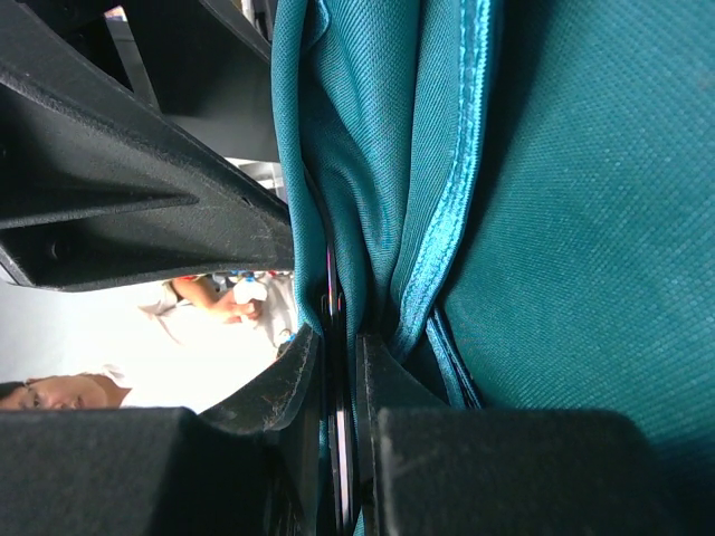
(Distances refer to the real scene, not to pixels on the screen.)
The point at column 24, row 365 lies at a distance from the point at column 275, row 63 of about 74.8 in.
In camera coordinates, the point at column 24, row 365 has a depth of 60.6 in.
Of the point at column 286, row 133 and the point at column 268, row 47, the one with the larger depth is the point at column 268, row 47.
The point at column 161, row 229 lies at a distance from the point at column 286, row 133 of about 1.8 in.
